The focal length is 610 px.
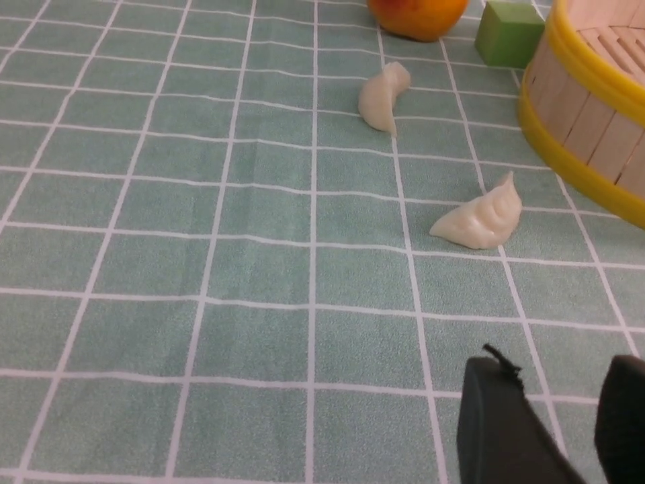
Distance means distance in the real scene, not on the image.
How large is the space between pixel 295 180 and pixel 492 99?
0.17 meters

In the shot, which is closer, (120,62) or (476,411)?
(476,411)

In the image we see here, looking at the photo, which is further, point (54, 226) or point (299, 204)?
point (299, 204)

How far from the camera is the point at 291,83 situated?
1.304 ft

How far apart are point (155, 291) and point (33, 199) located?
8.5 cm

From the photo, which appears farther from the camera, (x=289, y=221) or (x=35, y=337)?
(x=289, y=221)

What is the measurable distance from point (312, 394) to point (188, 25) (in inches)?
12.23

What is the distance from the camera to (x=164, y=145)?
335mm

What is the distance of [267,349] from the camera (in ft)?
0.81

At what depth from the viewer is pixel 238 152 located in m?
0.34

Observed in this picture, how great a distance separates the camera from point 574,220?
0.33 metres

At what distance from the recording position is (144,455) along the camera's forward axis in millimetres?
209

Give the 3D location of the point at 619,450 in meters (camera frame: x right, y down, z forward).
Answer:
(0.051, 0.036, 0.105)

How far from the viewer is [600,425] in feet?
0.37

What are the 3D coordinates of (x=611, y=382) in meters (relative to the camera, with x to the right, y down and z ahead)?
(0.051, 0.025, 0.108)

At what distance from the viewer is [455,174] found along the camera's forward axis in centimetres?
34.7

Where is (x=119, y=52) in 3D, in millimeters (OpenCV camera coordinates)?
(-133, -124, 400)

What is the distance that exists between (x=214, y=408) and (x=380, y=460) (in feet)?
0.21

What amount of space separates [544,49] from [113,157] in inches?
10.25

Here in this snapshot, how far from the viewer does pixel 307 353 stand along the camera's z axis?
247 mm

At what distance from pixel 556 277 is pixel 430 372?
0.09m

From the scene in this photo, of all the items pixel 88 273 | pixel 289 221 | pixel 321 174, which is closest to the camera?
pixel 88 273

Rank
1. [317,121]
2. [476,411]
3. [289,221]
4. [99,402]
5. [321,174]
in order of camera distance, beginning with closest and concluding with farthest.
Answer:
[476,411] < [99,402] < [289,221] < [321,174] < [317,121]
